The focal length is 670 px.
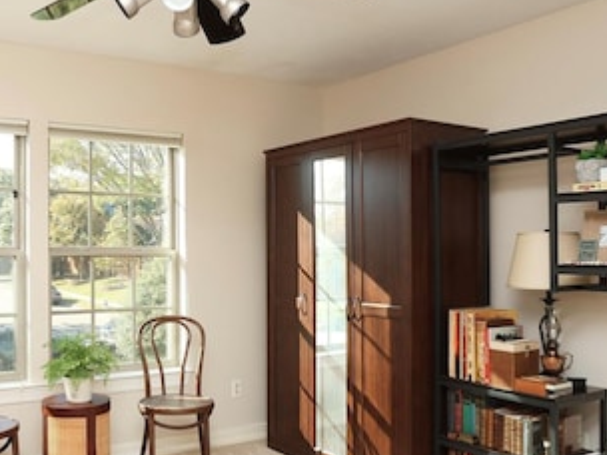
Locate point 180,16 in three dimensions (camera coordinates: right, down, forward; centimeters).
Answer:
(-39, -67, 211)

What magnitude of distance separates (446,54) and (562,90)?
32.4 inches

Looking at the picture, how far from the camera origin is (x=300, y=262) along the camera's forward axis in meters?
4.37

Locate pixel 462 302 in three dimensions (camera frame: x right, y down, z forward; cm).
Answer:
(83, 41, 385)

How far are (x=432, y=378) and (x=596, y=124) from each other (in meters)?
1.46

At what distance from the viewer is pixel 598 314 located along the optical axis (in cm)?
360

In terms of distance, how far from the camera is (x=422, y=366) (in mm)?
3645

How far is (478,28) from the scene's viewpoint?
4010mm

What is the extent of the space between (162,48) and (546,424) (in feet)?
9.52

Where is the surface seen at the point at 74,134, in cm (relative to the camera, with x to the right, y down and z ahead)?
(-143, -58, 406)

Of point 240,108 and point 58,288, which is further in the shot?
point 240,108

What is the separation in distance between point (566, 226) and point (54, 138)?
2911 millimetres

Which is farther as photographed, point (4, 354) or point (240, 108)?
point (240, 108)

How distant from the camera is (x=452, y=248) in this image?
3817mm

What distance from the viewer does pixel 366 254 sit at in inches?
153

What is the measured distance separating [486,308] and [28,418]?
2662 millimetres

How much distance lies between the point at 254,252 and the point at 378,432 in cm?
159

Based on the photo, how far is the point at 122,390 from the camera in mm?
4152

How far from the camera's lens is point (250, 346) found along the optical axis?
4744mm

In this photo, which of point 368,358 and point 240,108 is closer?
point 368,358

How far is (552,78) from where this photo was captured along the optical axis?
3816 millimetres
